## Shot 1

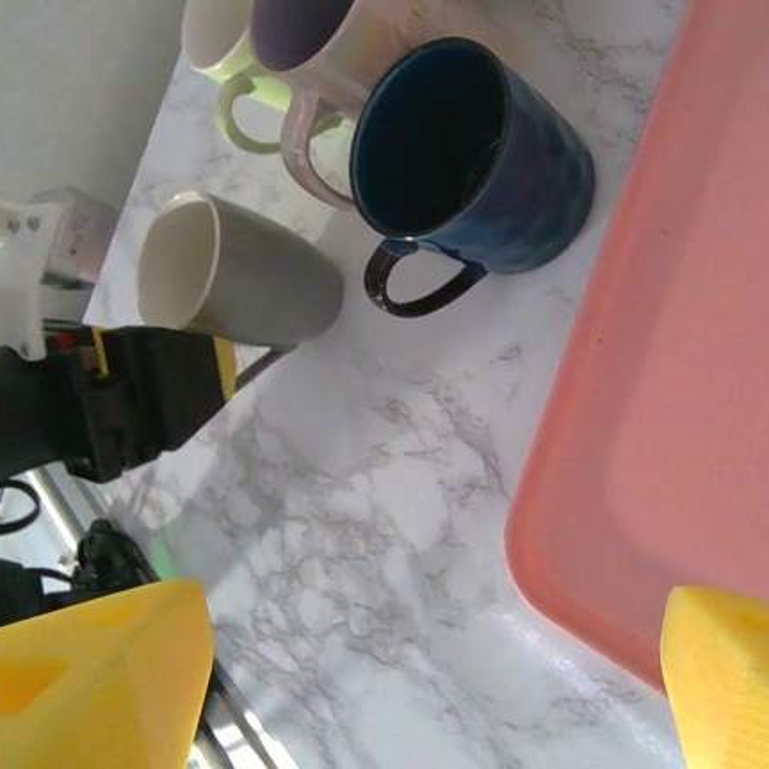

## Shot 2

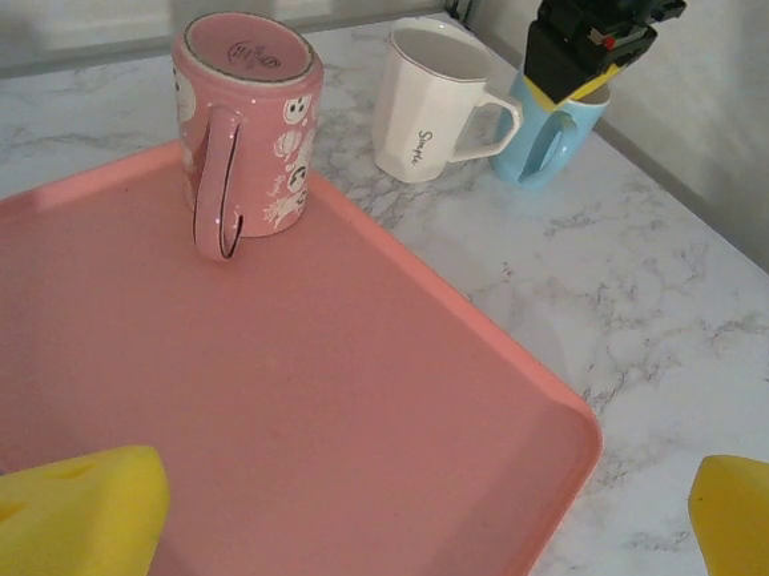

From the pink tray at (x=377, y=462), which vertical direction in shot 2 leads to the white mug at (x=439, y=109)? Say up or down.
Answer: up
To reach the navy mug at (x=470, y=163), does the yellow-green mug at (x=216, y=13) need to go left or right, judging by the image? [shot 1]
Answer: right
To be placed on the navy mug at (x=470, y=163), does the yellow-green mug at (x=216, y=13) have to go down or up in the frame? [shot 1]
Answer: down
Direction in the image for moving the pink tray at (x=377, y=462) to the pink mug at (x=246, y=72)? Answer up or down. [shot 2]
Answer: up
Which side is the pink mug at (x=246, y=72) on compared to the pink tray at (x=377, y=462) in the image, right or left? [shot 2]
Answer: left
